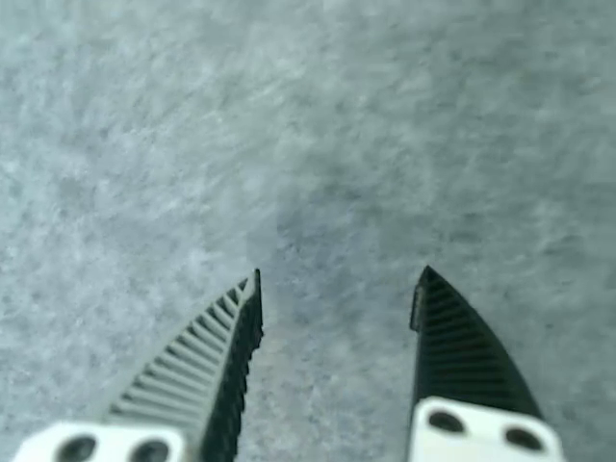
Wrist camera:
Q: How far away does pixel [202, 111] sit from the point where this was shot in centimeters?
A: Approximately 11.8 cm.
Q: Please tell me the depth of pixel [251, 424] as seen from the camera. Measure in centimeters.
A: Approximately 13.7 cm.
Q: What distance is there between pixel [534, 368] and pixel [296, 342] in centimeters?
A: Approximately 6.8 cm.
